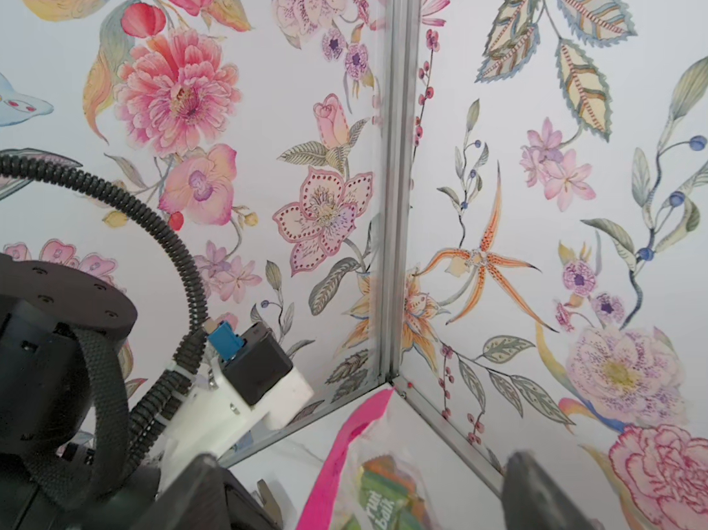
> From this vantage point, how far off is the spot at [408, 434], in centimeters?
69.4 cm
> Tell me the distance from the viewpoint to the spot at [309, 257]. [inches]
25.1 in
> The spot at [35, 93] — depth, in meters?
0.394 m
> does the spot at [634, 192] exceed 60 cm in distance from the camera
No
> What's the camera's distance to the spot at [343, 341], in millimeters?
746 mm
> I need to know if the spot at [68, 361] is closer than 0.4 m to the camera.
Yes
